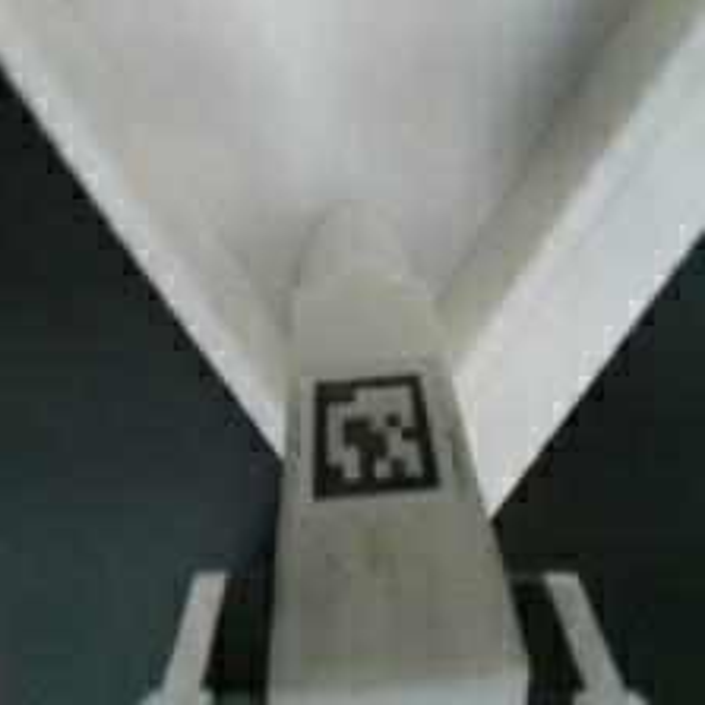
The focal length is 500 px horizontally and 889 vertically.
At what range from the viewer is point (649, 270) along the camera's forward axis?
122mm

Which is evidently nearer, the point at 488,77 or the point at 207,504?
the point at 488,77

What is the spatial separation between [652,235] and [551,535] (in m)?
0.076

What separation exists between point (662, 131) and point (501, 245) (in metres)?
0.039

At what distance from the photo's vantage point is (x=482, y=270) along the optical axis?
138 mm

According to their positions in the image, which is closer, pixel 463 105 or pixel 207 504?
pixel 463 105

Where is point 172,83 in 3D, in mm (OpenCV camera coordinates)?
(-47, -40, 131)

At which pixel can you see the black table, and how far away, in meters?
(61, 472), 0.159 meters

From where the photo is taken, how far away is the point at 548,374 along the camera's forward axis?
12.8 centimetres

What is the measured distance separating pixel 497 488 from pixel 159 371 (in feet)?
0.332

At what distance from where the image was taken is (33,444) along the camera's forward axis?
15.6 cm

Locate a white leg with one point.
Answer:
(384, 472)

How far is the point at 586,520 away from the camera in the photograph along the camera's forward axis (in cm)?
17.4

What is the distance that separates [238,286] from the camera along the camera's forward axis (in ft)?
0.458

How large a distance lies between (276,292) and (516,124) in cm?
7.3

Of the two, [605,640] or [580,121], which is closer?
[580,121]

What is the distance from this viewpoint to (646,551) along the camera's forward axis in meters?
0.179

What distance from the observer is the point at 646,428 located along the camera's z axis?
16.7 cm

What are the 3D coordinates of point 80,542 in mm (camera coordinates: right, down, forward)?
(-90, 35, 166)

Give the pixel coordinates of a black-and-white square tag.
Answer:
[374, 437]
